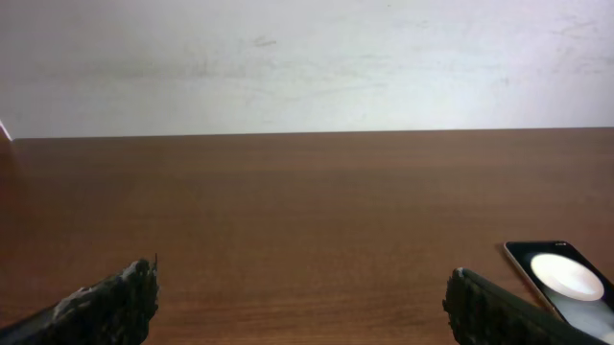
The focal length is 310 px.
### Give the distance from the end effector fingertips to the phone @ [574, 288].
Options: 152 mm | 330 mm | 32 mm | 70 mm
330 mm

